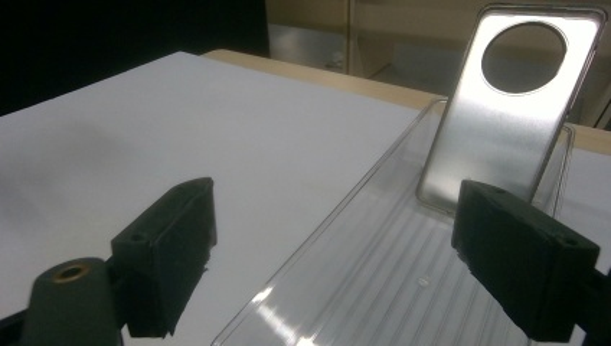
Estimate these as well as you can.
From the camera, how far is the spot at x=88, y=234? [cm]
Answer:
27.0
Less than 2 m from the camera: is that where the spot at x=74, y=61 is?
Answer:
Yes.
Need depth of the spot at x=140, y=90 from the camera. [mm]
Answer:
511
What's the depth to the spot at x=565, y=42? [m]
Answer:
0.221
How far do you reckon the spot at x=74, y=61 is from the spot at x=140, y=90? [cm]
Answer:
81.9
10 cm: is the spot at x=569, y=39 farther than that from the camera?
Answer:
Yes.
